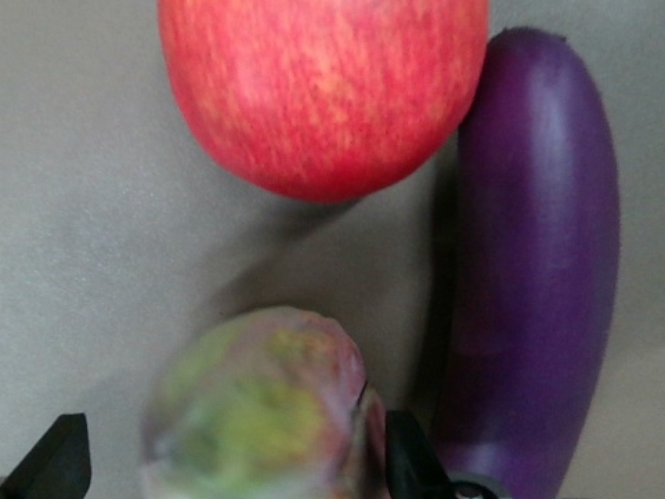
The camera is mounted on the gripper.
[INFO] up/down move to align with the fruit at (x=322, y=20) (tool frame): 10.3cm up
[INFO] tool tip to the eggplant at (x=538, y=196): 10.7cm
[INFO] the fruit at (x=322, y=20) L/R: right
